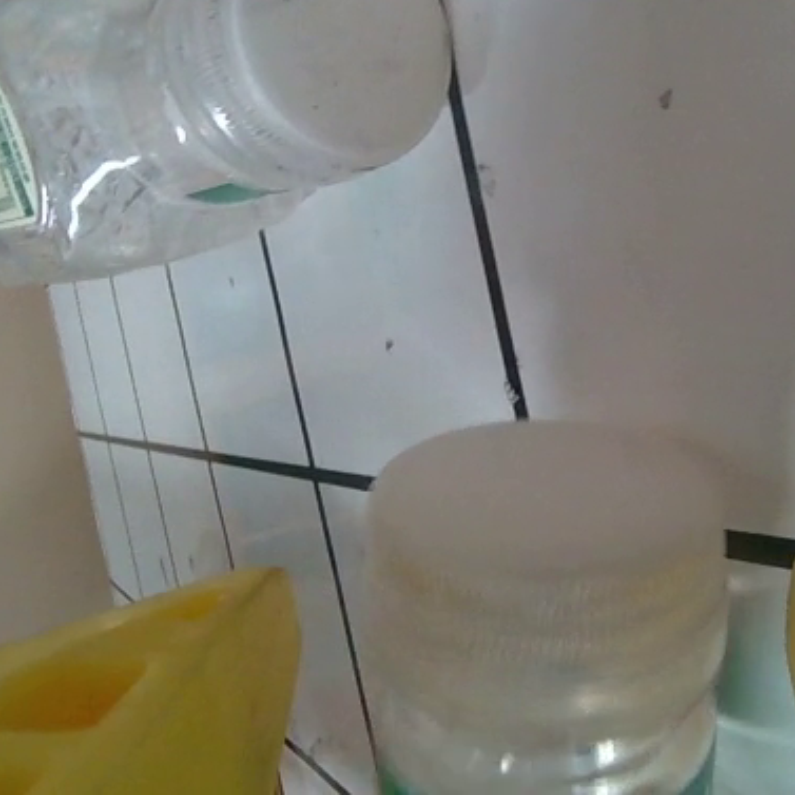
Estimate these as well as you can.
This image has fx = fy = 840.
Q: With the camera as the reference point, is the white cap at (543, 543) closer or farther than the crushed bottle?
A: closer
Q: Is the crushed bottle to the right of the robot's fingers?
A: No
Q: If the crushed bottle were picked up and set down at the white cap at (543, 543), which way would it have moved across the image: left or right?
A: right
